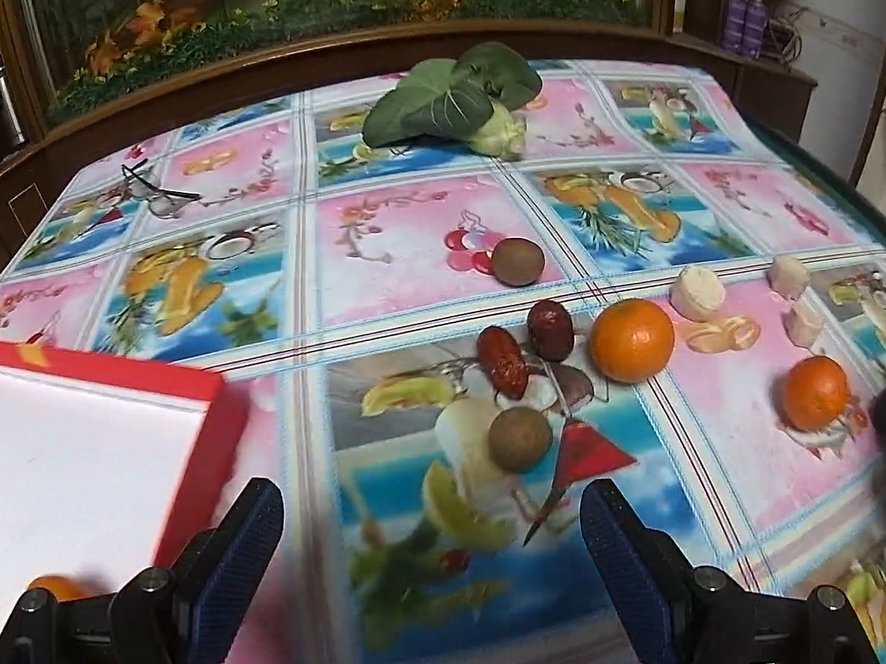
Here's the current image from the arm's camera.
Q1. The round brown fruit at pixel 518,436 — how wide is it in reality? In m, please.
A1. 0.02 m wide.

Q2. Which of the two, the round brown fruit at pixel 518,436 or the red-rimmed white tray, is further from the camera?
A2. The red-rimmed white tray is the farther one.

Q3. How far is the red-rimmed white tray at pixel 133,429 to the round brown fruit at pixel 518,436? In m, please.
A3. Estimated: 0.16 m.

